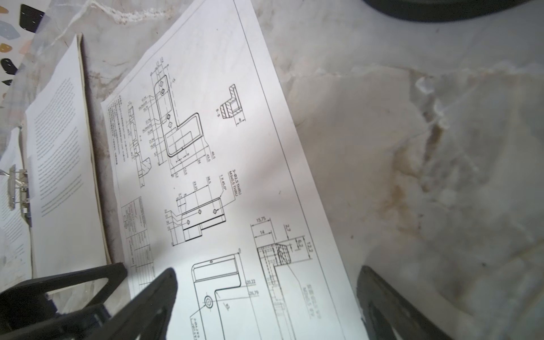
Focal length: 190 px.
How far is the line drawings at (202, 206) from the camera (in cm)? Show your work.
Real size: about 3.6 cm
Opposite edges: (193, 182), (210, 226)
Apparent size = sqrt((210 - 193)^2 + (226 - 182)^2) = 47 px
Depth = focal length * real size / apparent size = 190 * 3.6 / 47 = 14.6 cm
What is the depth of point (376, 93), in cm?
9.6
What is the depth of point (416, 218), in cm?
8.6
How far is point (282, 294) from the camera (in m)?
0.12
